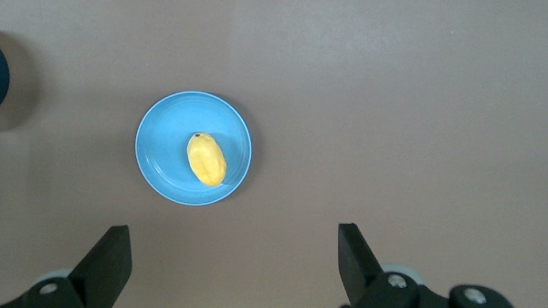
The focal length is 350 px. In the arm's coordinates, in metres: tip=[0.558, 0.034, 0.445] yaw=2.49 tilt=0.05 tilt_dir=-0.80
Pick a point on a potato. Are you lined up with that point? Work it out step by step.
Potato: pixel (206, 159)
Going straight down, the gripper lands at: (263, 108)
Error right in the picture ≈ -0.090 m
Error up in the picture ≈ -0.074 m
Picture right, in the arm's axes = (cos(yaw), sin(yaw)) = (cos(2.49), sin(2.49)) = (-0.795, 0.606)
Picture up, in the arm's axes = (-sin(yaw), cos(yaw)) = (-0.606, -0.795)
Move = error right × picture right + error up × picture up = -0.090 × (-0.795, 0.606) + (-0.074) × (-0.606, -0.795) = (0.116, 0.004) m
Target = tip + move = (0.558, 0.034) + (0.116, 0.004) = (0.674, 0.038) m
Distance to move = √(0.116² + 0.004²) = 0.116 m
Lined up (within 0.02 m)? 0.116 ≥ 0.02, so no
